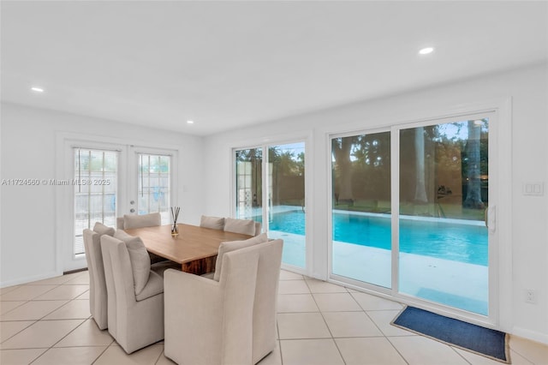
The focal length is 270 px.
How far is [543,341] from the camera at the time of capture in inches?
87.0

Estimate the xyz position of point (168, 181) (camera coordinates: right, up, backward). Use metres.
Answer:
(-2.02, 0.02, -5.10)

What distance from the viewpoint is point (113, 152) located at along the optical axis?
171 inches

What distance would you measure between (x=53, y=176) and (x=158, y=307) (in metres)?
2.82

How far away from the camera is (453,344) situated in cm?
224

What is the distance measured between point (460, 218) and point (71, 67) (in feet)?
12.8

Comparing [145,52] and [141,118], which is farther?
[141,118]

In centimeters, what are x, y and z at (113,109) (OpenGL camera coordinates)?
(-217, 99, -361)

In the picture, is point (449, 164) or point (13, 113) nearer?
point (449, 164)

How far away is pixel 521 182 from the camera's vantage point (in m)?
2.31

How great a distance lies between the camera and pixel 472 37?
183 centimetres

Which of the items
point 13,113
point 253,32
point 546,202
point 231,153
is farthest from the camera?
point 231,153

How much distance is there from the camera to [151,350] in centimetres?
213

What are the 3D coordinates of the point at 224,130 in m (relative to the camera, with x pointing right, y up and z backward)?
(-0.93, 0.98, -5.02)

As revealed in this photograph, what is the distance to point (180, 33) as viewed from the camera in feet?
5.90

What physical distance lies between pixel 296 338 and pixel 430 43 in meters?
2.56

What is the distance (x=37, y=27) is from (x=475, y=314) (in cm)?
424

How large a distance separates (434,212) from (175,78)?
9.81 ft

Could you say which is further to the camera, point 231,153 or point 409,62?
point 231,153

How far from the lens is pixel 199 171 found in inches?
216

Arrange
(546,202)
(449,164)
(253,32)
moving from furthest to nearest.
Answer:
(449,164) → (546,202) → (253,32)

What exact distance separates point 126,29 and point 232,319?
6.54 feet

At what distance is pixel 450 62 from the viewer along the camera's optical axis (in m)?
2.22
